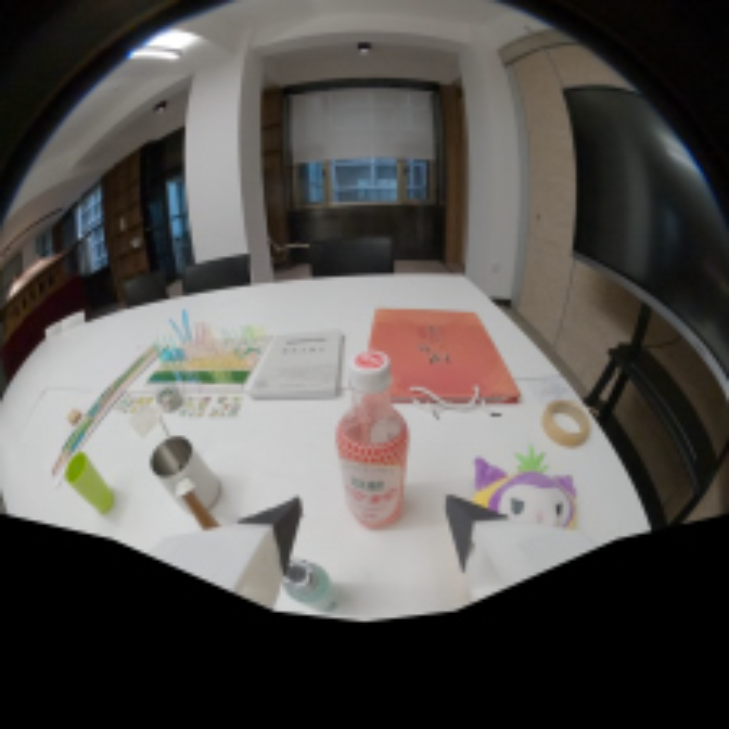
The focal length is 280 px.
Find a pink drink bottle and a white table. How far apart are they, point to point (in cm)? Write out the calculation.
Pink drink bottle: pixel (369, 444), depth ≈ 21.8 cm
White table: pixel (489, 317), depth ≈ 78.7 cm
Difference across the image ≈ 42.5 cm
Depth difference = 78.7 − 21.8 = 56.9 cm
Straight-line distance = √(difference across the image² + depth difference²) = √(42.5² + 56.9²) = 71.0 cm
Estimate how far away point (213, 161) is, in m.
1.815
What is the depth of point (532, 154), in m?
1.656
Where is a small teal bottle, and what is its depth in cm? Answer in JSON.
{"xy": [307, 580], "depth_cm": 15.6}
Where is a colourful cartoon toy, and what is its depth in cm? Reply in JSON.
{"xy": [528, 489], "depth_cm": 24.0}
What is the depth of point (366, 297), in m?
0.929
